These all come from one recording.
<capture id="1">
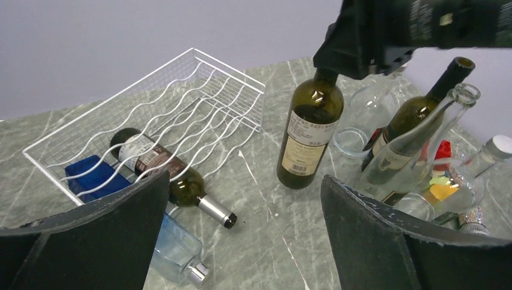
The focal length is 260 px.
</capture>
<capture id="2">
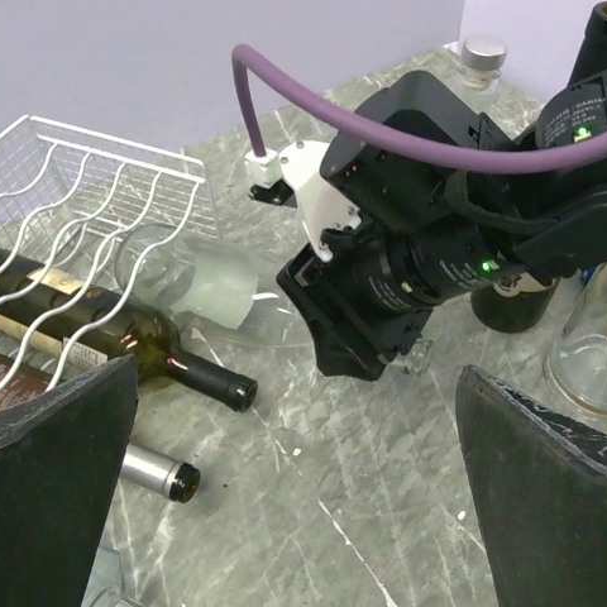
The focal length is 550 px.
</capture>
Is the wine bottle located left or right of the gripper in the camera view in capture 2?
right
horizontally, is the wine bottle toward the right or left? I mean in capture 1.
right
